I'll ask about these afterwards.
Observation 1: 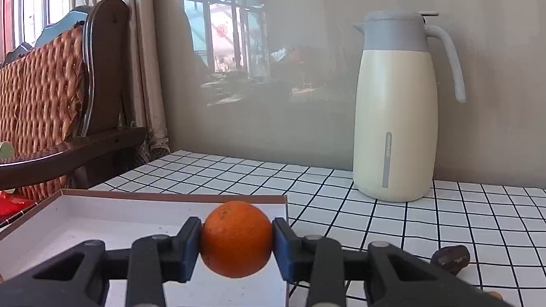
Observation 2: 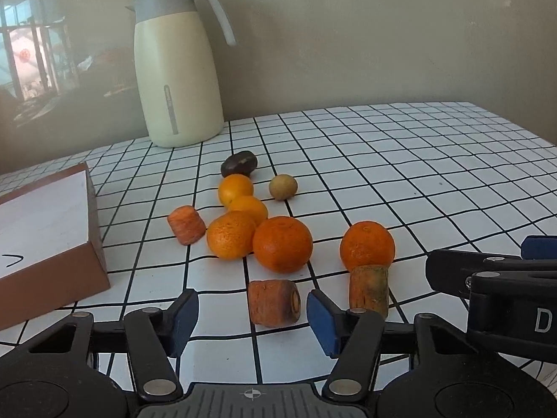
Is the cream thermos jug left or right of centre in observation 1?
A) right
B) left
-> A
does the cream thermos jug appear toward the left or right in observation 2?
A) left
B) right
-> A
